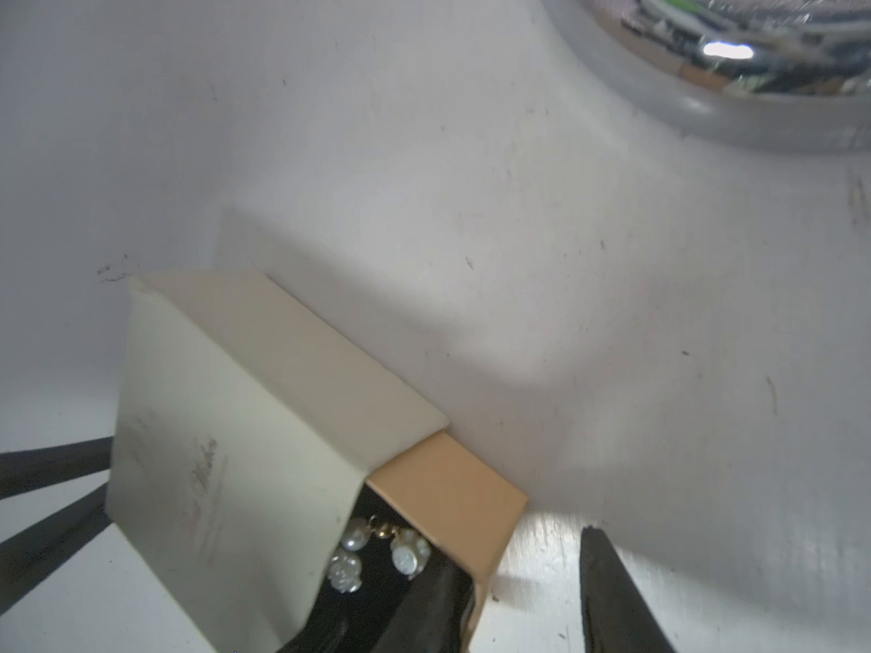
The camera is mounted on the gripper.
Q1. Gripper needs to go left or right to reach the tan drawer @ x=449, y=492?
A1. From what I can see, left.

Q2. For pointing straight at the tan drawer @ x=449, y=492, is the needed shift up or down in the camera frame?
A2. Direction: up.

